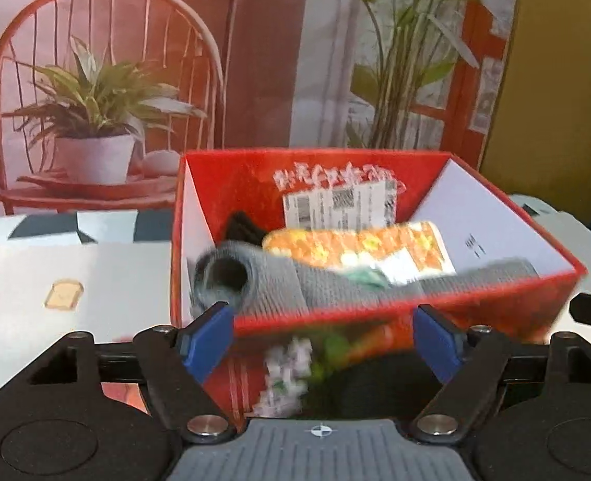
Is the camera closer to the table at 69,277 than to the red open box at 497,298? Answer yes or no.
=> no
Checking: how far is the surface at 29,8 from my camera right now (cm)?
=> 41.9
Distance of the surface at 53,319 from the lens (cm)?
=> 33.8
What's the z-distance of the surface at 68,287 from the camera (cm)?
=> 37.8
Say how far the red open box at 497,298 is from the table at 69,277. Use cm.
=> 42.2
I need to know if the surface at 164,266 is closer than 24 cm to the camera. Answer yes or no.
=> no
